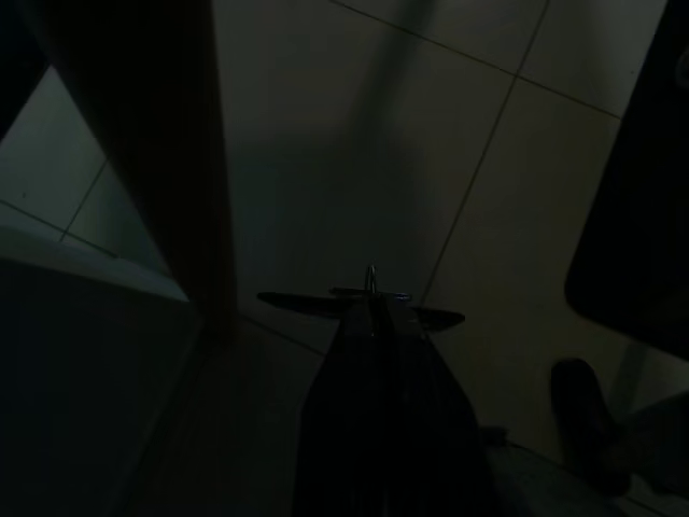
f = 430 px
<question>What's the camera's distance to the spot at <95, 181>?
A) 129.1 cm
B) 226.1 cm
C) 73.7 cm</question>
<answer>C) 73.7 cm</answer>
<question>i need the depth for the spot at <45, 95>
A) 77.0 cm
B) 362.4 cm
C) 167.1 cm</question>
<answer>A) 77.0 cm</answer>
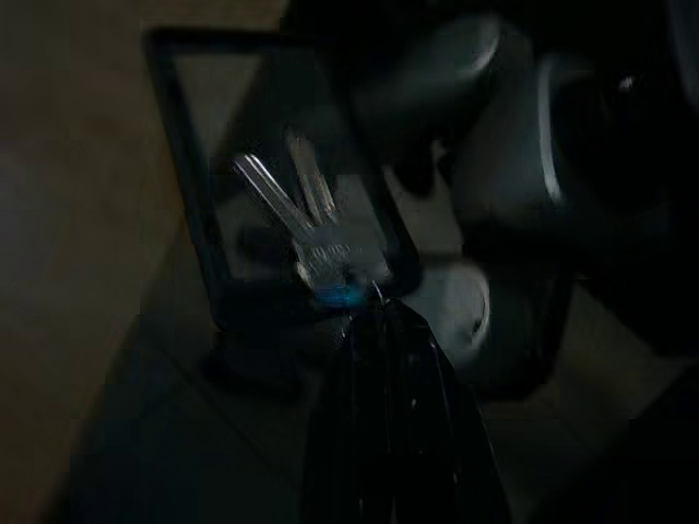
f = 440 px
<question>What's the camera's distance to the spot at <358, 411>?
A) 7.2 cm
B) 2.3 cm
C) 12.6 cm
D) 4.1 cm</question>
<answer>A) 7.2 cm</answer>
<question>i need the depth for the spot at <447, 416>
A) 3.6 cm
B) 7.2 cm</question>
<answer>B) 7.2 cm</answer>
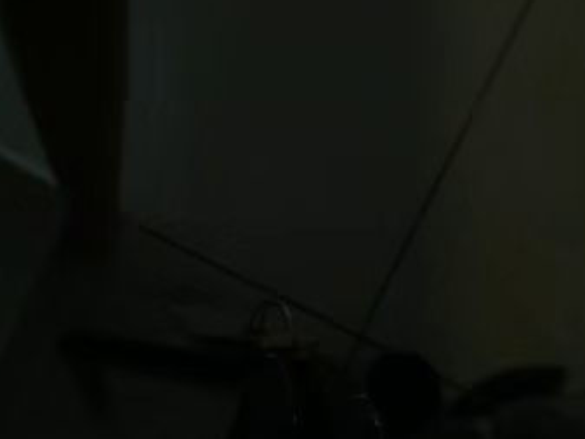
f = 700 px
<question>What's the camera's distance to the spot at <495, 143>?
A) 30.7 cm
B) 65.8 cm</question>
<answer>B) 65.8 cm</answer>
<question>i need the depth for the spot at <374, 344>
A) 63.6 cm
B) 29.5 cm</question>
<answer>A) 63.6 cm</answer>
